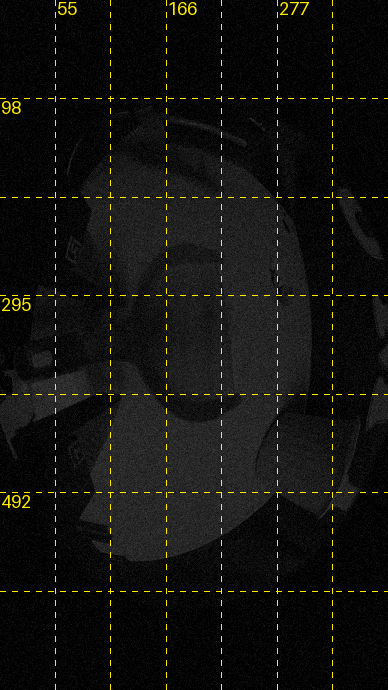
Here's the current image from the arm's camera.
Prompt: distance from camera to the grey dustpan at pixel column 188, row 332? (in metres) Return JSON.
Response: {"estimate_m": 0.194}

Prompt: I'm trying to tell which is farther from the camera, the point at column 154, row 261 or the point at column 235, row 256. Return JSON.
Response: {"estimate": "point at column 235, row 256"}

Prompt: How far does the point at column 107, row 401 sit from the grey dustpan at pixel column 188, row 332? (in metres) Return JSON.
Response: {"estimate_m": 0.122}

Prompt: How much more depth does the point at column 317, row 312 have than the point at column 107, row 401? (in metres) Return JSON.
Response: {"estimate_m": 0.297}

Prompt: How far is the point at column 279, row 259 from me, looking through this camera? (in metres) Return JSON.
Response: {"estimate_m": 0.336}

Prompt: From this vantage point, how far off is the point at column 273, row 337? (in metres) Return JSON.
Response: {"estimate_m": 0.296}

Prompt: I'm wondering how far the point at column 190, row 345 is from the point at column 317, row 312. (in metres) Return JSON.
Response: {"estimate_m": 0.539}

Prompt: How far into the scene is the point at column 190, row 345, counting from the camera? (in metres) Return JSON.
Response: {"estimate_m": 0.194}

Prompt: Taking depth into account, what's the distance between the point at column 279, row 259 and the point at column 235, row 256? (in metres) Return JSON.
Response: {"estimate_m": 0.201}

